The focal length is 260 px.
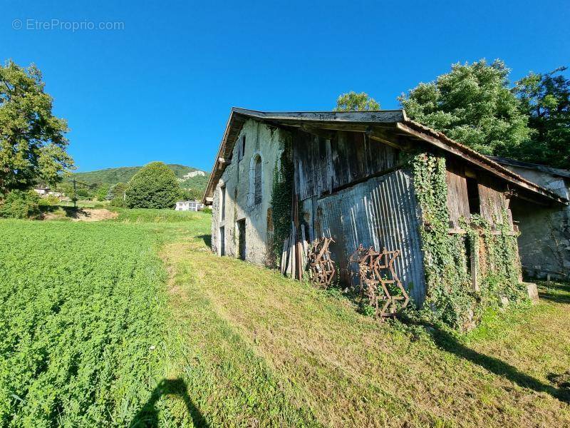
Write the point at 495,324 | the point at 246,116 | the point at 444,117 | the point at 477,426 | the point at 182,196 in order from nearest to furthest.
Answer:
the point at 477,426 → the point at 495,324 → the point at 246,116 → the point at 444,117 → the point at 182,196

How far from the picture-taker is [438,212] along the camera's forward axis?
17.9ft

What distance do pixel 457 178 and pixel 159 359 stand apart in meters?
7.07

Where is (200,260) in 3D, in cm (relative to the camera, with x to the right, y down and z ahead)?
(-404, 223, 1225)

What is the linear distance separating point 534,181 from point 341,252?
29.0 ft

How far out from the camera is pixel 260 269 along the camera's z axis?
10578 mm

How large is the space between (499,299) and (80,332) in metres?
8.89

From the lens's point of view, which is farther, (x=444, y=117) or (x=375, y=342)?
(x=444, y=117)

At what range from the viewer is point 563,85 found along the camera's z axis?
16.8 meters

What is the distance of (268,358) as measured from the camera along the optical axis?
13.0 ft

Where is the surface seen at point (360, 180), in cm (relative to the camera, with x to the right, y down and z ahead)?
(206, -93, 700)

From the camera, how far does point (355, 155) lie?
23.7ft

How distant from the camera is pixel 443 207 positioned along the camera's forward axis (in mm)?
5488

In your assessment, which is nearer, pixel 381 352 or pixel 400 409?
pixel 400 409

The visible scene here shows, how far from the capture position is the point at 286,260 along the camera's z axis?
9.59 meters

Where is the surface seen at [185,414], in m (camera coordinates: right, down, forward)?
(-1.09, 2.20, 2.81)

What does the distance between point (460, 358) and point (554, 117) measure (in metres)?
21.5

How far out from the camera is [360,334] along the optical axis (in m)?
4.90

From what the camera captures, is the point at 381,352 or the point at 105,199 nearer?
the point at 381,352

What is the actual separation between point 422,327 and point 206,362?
3972 mm

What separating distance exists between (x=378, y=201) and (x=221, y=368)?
493 cm

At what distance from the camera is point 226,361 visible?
3816mm

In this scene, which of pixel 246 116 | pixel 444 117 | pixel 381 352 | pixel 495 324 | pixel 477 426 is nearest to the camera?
pixel 477 426
